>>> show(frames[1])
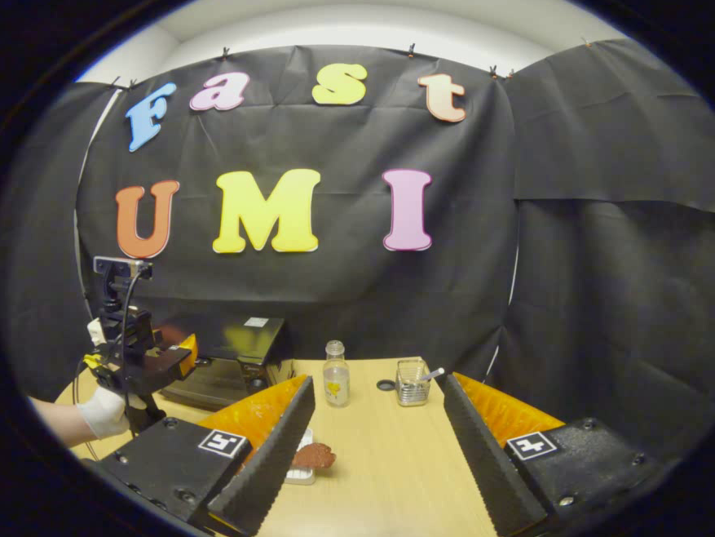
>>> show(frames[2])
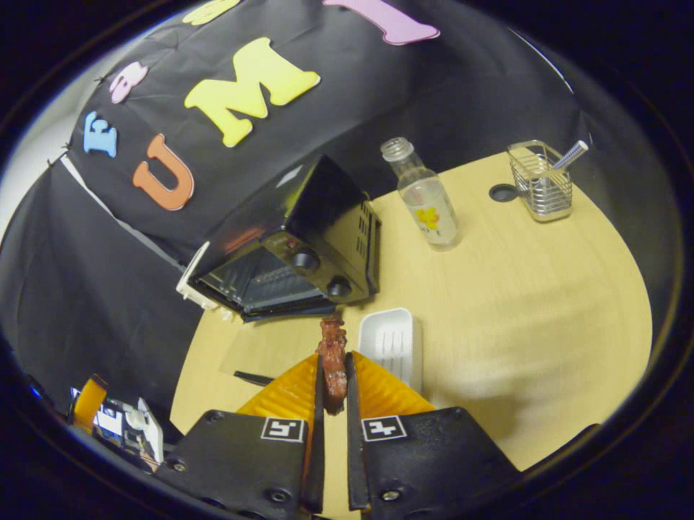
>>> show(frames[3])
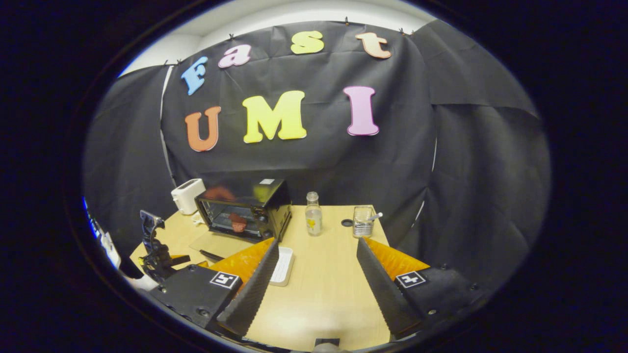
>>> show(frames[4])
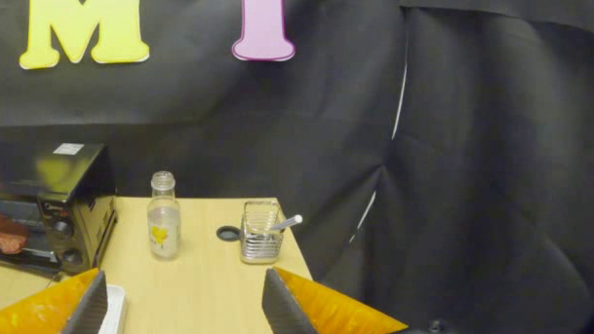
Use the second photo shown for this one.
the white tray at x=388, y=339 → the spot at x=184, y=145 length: 83.2 centimetres
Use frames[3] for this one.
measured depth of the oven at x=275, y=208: 51.9 centimetres
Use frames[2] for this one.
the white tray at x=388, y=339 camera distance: 27.4 centimetres
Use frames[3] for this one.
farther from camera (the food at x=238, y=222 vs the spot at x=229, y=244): the food at x=238, y=222
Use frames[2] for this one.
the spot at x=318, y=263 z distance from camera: 27.6 centimetres
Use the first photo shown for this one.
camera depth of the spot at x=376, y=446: 40.3 centimetres
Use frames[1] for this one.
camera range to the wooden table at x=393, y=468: 33.6 centimetres
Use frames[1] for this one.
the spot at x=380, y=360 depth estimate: 74.6 centimetres
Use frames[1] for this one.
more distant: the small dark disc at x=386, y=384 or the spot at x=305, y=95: the spot at x=305, y=95
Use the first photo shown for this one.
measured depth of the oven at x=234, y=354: 44.5 centimetres
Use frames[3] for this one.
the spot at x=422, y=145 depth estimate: 70.1 centimetres
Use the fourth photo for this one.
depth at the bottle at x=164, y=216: 48.0 centimetres
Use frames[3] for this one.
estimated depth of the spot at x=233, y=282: 6.2 centimetres
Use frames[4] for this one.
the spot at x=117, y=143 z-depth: 71.2 centimetres
